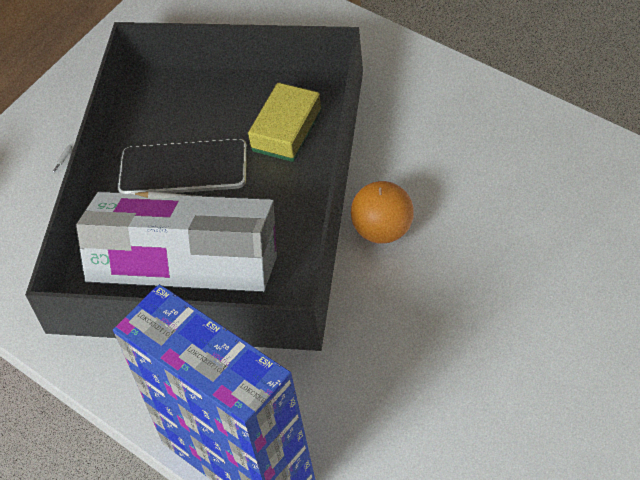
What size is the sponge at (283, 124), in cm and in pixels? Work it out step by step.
Real span: about 9.0 cm
Edge pixels: (267, 154), (303, 89)
Apparent span = sqrt((303 - 267)^2 + (154 - 89)^2) = 74 px
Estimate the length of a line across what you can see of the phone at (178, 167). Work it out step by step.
Real span: about 14.8 cm
Edge pixels: (120, 172), (245, 163)
Apparent span = sqrt((245 - 120)^2 + (172 - 163)^2) = 125 px
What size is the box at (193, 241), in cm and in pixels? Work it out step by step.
Real span: about 20.7 cm
Edge pixels: (78, 237), (275, 245)
Apparent span = sqrt((275 - 78)^2 + (245 - 237)^2) = 197 px
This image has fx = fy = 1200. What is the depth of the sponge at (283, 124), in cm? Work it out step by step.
Depth = focal length * real span / apparent span = 1200 * 9.0 / 74 = 145.9 cm
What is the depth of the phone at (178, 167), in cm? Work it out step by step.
Depth = focal length * real span / apparent span = 1200 * 14.8 / 125 = 142.1 cm
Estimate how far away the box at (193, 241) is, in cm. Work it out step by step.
Depth = focal length * real span / apparent span = 1200 * 20.7 / 197 = 126.1 cm
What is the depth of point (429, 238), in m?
1.315
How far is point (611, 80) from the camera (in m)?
2.315
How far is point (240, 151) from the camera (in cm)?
140.2
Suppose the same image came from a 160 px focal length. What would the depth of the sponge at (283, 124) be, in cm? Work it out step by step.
Depth = focal length * real span / apparent span = 160 * 9.0 / 74 = 19.5 cm
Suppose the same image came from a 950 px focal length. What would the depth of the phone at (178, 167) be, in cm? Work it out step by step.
Depth = focal length * real span / apparent span = 950 * 14.8 / 125 = 112.5 cm
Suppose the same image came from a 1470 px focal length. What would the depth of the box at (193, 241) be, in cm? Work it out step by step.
Depth = focal length * real span / apparent span = 1470 * 20.7 / 197 = 154.5 cm
